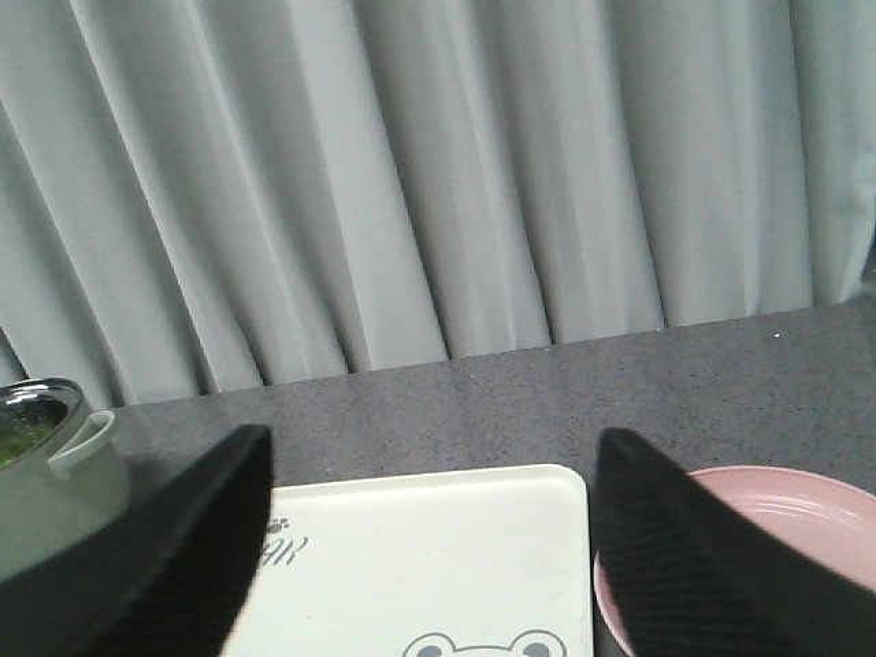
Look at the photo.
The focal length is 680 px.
<question>The pink plate, left of the hand or right of it?
(A) left (B) right</question>
<answer>B</answer>
<question>I need the approach-axis distance from the fingertips to the pink plate.
(A) 27.0cm (B) 114.1cm (C) 234.6cm (D) 55.5cm</question>
<answer>A</answer>
<question>Up-down offset from the TCP line to the pink plate, per the wrist camera?
(A) 22.0cm up (B) 22.0cm down</question>
<answer>B</answer>
